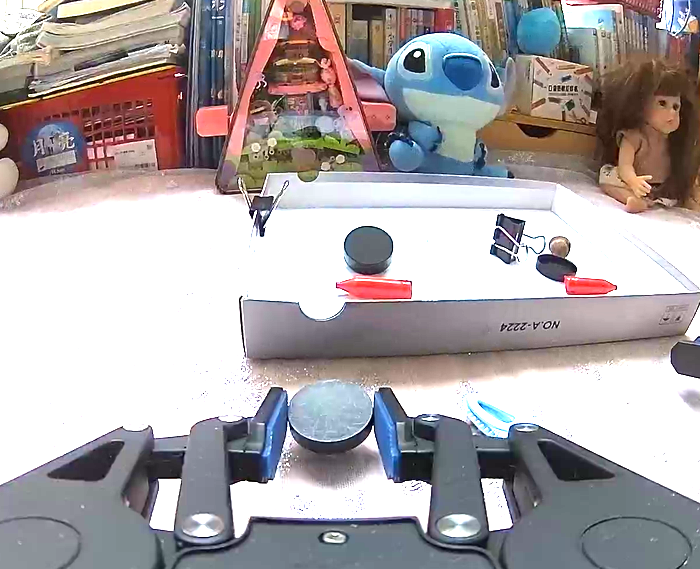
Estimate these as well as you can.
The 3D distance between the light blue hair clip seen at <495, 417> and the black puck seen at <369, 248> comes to 14.8 centimeters.
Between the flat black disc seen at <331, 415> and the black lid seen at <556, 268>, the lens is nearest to the flat black disc.
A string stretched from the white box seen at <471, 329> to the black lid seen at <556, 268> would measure 13.8 centimeters.
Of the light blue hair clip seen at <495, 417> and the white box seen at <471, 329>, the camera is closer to the light blue hair clip.
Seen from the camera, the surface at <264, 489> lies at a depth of 14.8 centimeters.
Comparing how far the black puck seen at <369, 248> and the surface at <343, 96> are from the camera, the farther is the surface at <343, 96>.
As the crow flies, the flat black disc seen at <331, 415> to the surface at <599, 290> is 23.6 centimeters.
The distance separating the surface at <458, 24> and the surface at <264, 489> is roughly 63.9 centimeters.
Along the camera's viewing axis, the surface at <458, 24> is 54.7 centimeters out.
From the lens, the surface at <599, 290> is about 28.2 centimeters away.
